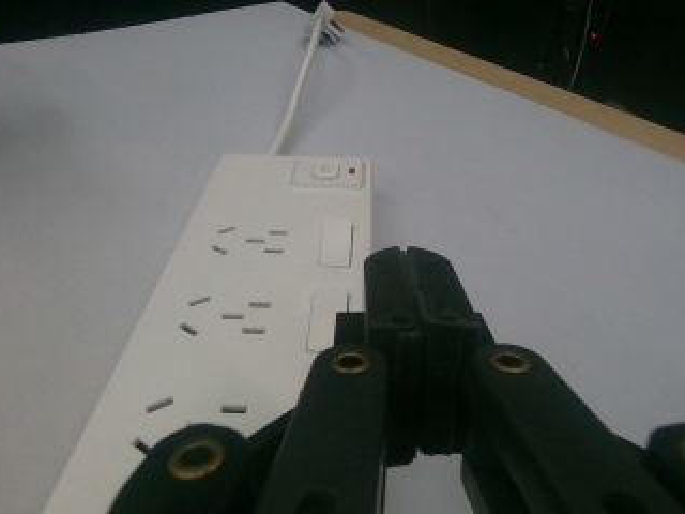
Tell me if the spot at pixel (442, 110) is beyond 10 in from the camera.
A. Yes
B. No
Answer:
A. Yes
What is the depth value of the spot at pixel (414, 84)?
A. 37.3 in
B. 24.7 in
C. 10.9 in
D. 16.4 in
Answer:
D. 16.4 in
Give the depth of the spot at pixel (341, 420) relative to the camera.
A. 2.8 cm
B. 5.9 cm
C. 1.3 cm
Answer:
B. 5.9 cm
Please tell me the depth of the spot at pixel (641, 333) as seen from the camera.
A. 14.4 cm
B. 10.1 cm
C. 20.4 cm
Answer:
C. 20.4 cm
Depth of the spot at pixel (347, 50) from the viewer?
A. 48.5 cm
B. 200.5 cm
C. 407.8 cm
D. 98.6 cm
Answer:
A. 48.5 cm
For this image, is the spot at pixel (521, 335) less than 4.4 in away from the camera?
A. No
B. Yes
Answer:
A. No
